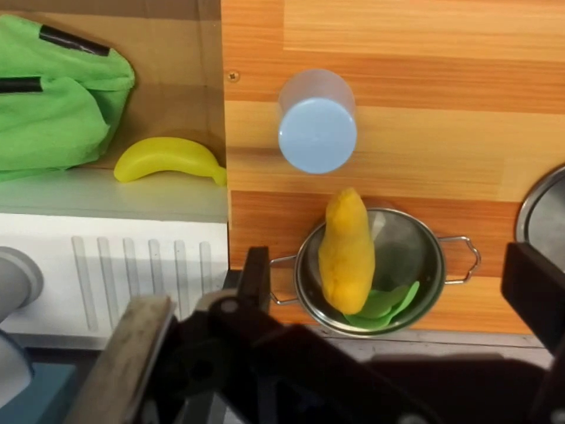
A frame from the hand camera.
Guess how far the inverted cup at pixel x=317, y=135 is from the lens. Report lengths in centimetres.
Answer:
20.9
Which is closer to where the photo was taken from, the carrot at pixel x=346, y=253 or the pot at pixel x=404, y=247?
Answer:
carrot
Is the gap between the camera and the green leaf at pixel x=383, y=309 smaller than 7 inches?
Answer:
no
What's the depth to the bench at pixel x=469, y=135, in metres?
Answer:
0.268
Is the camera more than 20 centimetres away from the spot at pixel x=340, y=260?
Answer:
yes
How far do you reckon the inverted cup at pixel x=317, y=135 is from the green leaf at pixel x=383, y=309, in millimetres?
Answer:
130
